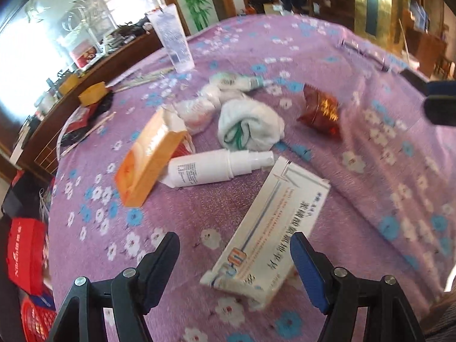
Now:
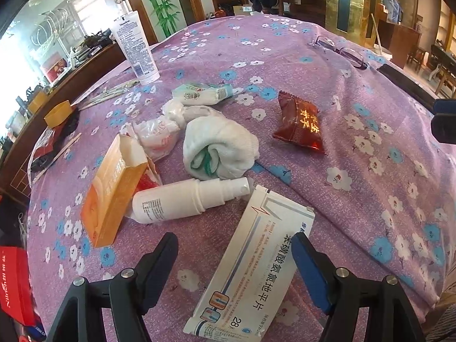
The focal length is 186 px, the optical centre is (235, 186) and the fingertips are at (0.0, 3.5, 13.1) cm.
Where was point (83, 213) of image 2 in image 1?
[116, 177]
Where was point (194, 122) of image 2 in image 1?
[229, 102]
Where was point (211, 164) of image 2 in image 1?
[242, 138]
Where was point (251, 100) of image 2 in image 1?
[279, 91]
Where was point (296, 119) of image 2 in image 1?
[317, 107]
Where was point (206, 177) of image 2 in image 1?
[236, 150]
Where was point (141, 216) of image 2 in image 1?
[174, 178]
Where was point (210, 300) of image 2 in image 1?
[229, 256]
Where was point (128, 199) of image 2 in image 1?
[164, 163]
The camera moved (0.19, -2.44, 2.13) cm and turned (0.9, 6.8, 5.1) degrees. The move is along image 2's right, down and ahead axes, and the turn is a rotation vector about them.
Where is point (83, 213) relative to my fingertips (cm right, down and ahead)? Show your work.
In image 1: (116, 177)
Lens distortion: too large to triangulate
Estimated depth: about 14.4 cm
Right of the camera: about -15.9 cm
Down from the camera: about 2.9 cm
From the fingertips = (right, down, depth) - fingertips = (-15.9, 2.9, 14.4) - (0.0, 3.5, 13.1) = (-15.9, -0.6, 1.3) cm
Between the fingers? no
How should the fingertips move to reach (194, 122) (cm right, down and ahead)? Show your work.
In image 1: (229, 102)
Lens distortion: too large to triangulate
Estimated depth: about 15.4 cm
Right of the camera: about -3.6 cm
Down from the camera: about -5.6 cm
From the fingertips = (right, down, depth) - fingertips = (-3.6, -5.6, 15.4) - (0.0, 3.5, 13.1) = (-3.6, -9.1, 2.3) cm
Between the fingers? no
